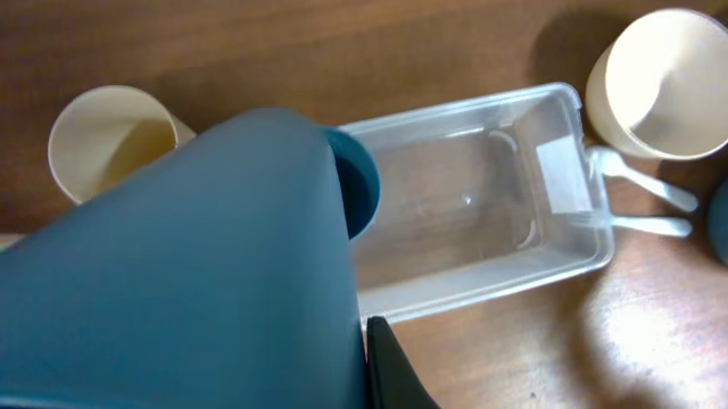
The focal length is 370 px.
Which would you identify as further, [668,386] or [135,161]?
[668,386]

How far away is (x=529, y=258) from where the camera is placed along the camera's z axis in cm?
43.2

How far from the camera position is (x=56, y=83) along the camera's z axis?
423mm

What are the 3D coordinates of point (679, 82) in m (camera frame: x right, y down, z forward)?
(0.395, -0.155, 0.459)

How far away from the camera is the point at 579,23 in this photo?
478 mm

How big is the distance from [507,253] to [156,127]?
404 millimetres

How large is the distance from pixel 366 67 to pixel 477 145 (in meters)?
0.166

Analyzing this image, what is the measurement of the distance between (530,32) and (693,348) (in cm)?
45.0

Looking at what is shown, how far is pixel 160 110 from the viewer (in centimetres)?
27.8

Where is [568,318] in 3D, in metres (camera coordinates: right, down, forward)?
(0.250, 0.140, 0.451)

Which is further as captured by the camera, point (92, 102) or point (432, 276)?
point (432, 276)

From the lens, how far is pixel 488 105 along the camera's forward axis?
1.181 ft

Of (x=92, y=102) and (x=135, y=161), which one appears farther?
(x=135, y=161)

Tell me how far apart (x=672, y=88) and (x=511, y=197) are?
254 mm

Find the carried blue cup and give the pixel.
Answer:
[195,261]

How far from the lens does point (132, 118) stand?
0.307 meters

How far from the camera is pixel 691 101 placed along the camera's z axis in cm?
45.1

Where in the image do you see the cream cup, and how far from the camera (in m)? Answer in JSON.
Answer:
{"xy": [108, 142], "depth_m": 0.306}

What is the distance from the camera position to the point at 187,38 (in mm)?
437
